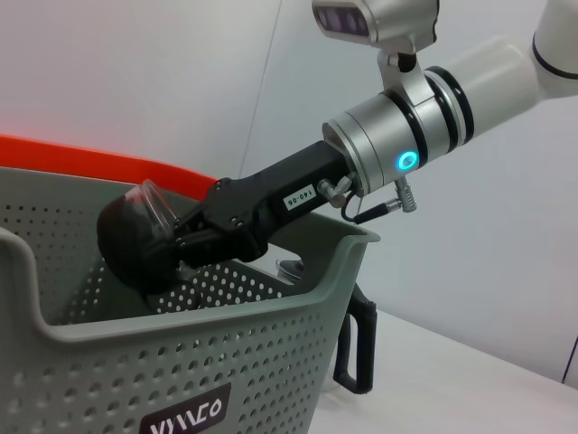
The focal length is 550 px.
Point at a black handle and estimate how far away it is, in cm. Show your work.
Position in the image: (362, 309)
Edges: (352, 392), (359, 288)
Size in pixels = sqrt((359 - 352)**2 + (392 - 288)**2) = 104 px
Real size ~ 10.3 cm
Distance from the camera = focal length * real size / size in pixels = 550 * 10.3 / 104 = 54.5 cm
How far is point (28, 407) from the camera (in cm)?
19.4
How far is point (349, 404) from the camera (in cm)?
56.4
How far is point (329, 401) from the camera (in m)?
0.559
